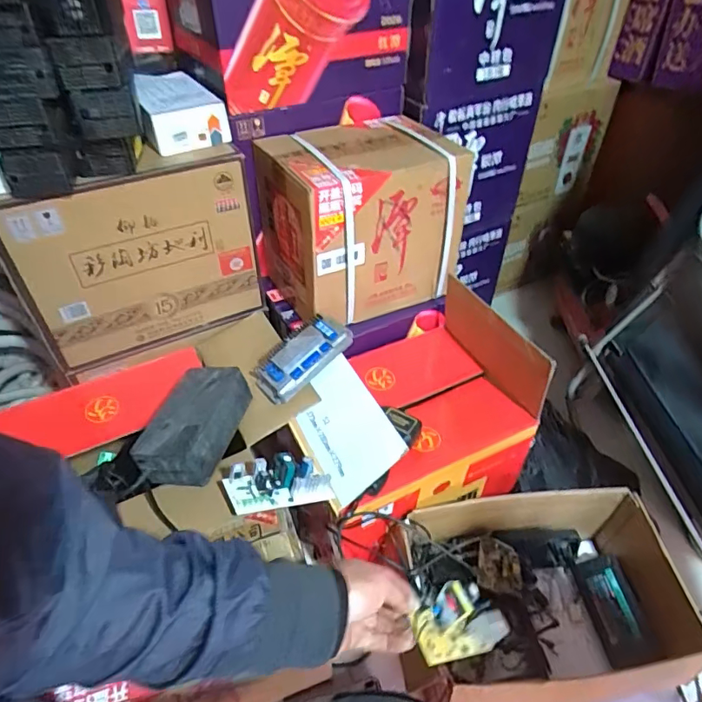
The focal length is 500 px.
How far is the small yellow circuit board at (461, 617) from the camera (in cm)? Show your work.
Endpoints: (427, 666), (498, 608)
Actual size ~ 9.7 cm
Apparent size = sqrt((498 - 427)**2 + (666 - 608)**2) = 92 px
Distance from the camera = focal length * actual size / apparent size = 500 * 9.7 / 92 = 52.7 cm
